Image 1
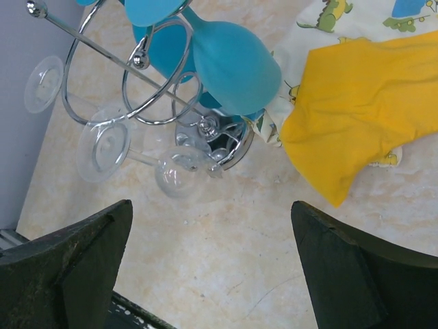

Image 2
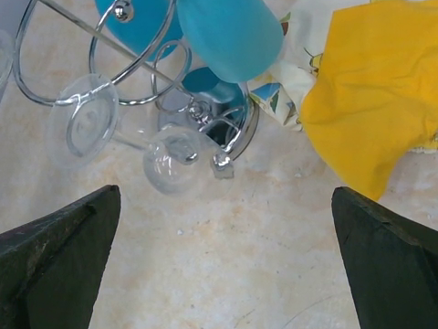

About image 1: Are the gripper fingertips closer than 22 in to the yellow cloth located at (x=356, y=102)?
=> yes
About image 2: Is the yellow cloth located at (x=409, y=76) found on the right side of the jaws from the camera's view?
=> yes
